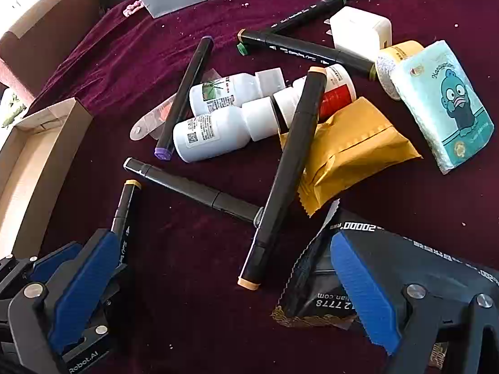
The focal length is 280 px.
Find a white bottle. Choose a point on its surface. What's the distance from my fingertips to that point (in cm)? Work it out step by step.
Where the fingertips would meet: at (224, 234), depth ≈ 12.9 cm
White bottle: at (235, 89), depth ≈ 21.4 cm
Ahead = object depth - fingertip depth = 21.4 - 12.9 = 8.5 cm
Right of the fingertips ≈ 0.9 cm
Down from the fingertips ≈ -8.9 cm
Total distance = √(ahead² + right² + down²) = √(8.5² + 0.9² + (-8.9)²) = 12.3 cm
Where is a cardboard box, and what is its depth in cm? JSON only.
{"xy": [11, 216], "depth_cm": 30.3}
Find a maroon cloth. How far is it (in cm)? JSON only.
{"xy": [210, 373], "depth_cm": 13.0}
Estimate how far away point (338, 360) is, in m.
0.109
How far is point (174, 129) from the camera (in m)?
0.214
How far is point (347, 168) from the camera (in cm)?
14.8
